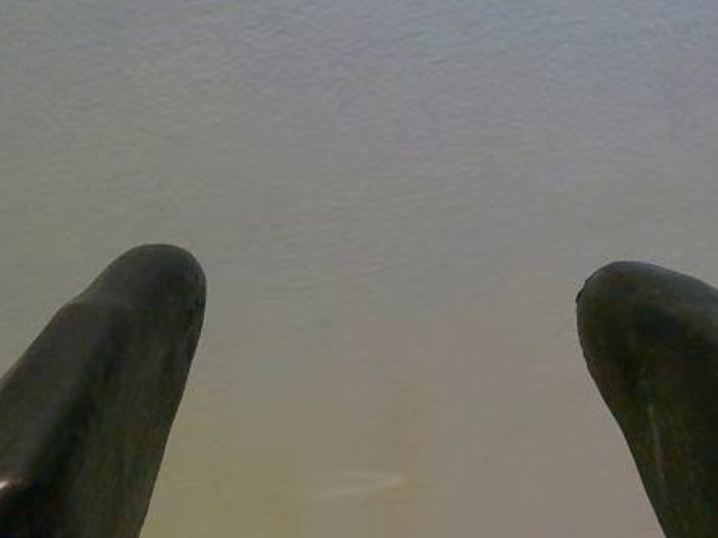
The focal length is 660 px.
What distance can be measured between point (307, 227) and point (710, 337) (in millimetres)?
208

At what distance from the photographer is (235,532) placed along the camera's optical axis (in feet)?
1.148

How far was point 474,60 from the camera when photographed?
0.241 meters

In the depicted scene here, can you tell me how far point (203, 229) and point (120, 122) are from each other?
2.09 inches

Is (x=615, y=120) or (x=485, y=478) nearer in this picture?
(x=615, y=120)

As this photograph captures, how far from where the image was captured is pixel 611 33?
23.8 cm

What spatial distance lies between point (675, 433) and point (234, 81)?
0.666ft

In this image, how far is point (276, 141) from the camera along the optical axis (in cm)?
25.3

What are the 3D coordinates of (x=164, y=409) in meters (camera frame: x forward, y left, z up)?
(0.086, 0.025, -0.018)

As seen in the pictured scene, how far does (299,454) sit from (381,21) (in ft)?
0.676

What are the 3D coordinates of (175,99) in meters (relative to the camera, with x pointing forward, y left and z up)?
(0.243, 0.069, 0.064)

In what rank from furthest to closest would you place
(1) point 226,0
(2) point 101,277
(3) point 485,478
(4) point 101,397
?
(3) point 485,478 > (1) point 226,0 > (2) point 101,277 > (4) point 101,397

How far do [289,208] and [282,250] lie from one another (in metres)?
0.019

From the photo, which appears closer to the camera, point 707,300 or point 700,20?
point 707,300

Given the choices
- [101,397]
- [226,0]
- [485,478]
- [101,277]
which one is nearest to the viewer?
[101,397]

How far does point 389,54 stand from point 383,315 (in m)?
0.112

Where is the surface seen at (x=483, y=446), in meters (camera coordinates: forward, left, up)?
(0.329, -0.061, -0.086)

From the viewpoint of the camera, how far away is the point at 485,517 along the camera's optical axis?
1.162 feet

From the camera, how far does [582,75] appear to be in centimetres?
24.5

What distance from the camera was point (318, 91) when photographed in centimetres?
24.5

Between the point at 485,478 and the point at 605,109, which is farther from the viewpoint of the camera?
the point at 485,478

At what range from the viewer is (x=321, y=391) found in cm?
31.0

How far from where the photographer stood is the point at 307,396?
31.1 centimetres
